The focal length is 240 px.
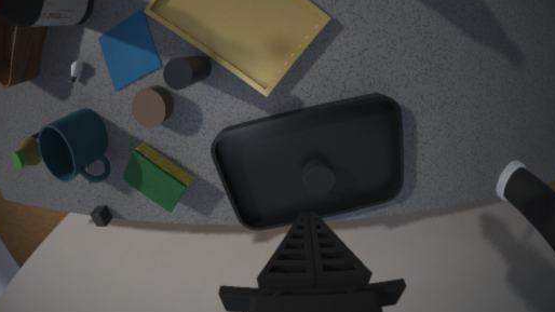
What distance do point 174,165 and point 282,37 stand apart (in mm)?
228

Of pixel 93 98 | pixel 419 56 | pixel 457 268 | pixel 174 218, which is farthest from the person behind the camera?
pixel 457 268

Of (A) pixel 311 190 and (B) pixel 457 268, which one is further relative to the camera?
(B) pixel 457 268

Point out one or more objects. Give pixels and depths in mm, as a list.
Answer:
- tray [238,16]: 248 mm
- cylinder [186,71]: 212 mm
- mug [81,143]: 254 mm
- tile [130,50]: 261 mm
- bulb [76,70]: 253 mm
- sponge [156,177]: 307 mm

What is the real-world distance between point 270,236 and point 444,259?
1.611ft

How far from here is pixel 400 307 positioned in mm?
405

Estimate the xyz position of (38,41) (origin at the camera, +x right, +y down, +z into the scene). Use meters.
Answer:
(-0.401, -0.186, 0.227)

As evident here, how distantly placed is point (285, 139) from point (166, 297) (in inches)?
18.54

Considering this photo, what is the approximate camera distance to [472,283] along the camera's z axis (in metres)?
0.400

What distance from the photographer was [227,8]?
0.243m

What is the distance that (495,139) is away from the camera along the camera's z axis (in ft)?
1.011

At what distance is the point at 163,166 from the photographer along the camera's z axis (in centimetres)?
31.1

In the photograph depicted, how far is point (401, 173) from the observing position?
1.019 feet

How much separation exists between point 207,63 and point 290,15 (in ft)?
0.368

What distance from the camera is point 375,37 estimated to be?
0.256 meters

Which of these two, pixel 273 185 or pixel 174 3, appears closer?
pixel 174 3

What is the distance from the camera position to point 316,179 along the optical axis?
0.309m

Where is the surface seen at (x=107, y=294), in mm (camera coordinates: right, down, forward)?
(-435, 353, 439)
